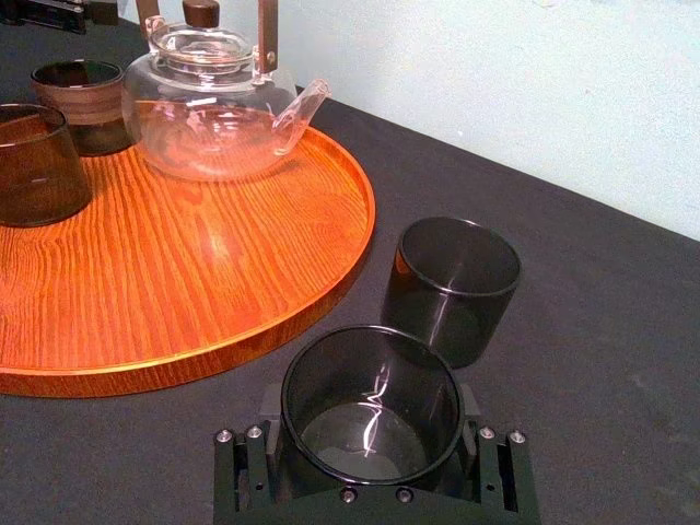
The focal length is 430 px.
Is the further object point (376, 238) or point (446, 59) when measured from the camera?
point (446, 59)

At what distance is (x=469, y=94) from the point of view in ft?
1.47

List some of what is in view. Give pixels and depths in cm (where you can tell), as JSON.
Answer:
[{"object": "round orange-brown wooden tray", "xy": [196, 275], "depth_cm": 27.2}, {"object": "dark smoked glass", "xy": [370, 399]}]

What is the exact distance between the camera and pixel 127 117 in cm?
33.8

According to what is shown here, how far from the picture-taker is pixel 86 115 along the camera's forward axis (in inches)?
13.39

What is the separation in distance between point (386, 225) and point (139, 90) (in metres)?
0.21

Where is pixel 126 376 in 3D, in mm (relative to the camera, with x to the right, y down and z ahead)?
(-106, 50, 200)

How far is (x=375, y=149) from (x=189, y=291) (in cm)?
26.3

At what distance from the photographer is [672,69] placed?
0.34 meters

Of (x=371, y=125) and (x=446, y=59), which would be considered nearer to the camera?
(x=446, y=59)

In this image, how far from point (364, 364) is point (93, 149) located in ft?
1.03

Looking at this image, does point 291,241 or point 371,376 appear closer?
point 371,376

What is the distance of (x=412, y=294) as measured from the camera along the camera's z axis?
22.0 centimetres

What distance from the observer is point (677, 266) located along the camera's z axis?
0.34 meters

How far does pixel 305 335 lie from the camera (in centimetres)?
24.8

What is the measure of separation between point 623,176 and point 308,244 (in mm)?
308

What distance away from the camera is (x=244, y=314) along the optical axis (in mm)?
251

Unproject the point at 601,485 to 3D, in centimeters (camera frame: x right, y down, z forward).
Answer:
(11.4, 10.0, 19.6)
